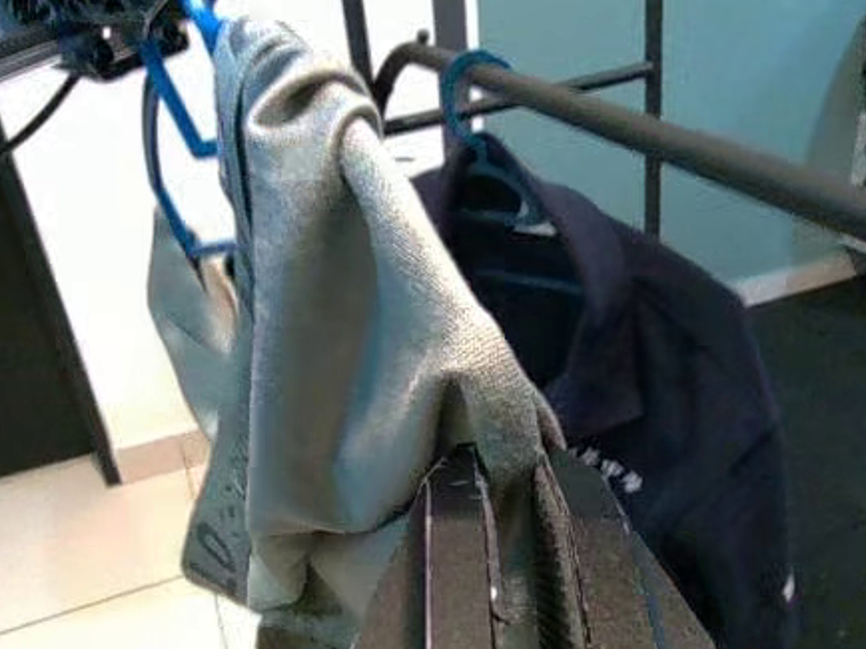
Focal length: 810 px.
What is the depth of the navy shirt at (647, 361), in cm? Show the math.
True span ≈ 32.7 cm
Edge pixels: (531, 175), (793, 595)
Span in the image = √((793 − 531)² + (595 − 175)²) = 495 px
Distance = focal length × true span / span in the image = 810 × 32.7 / 495 = 53.5 cm
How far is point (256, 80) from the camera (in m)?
0.131
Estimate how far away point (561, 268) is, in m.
0.522
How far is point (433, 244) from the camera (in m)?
0.102
